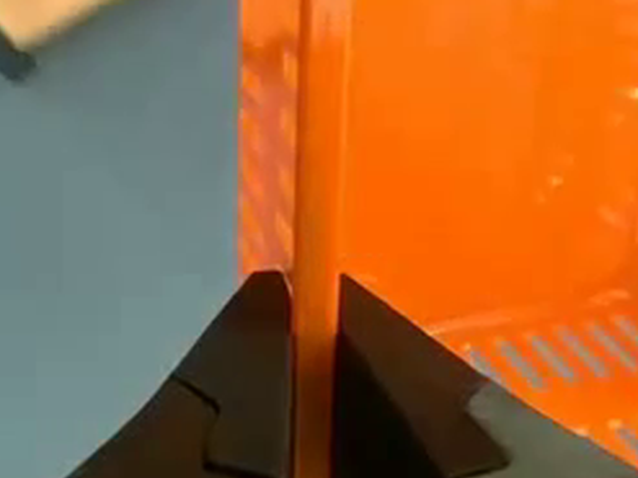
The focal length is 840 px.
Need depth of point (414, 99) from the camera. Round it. About 7 inches
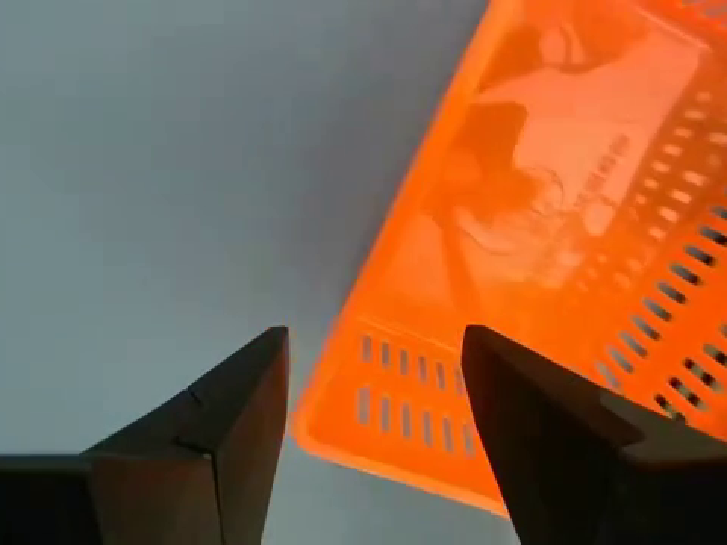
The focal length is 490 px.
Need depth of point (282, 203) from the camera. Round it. About 6 inches
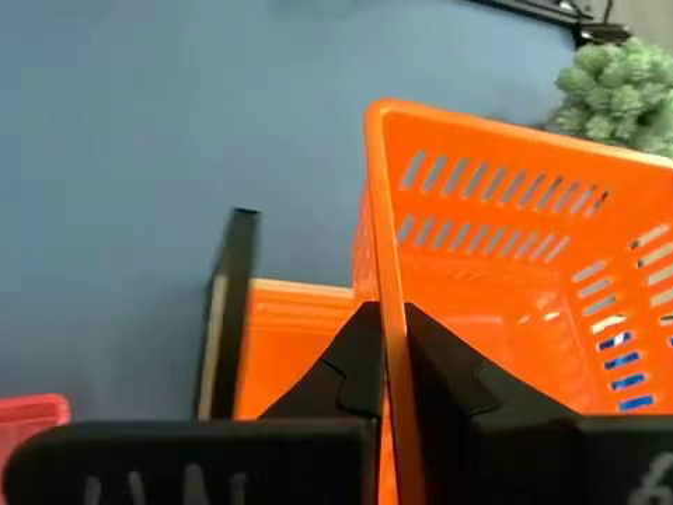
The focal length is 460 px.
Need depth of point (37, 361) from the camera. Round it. About 12 inches
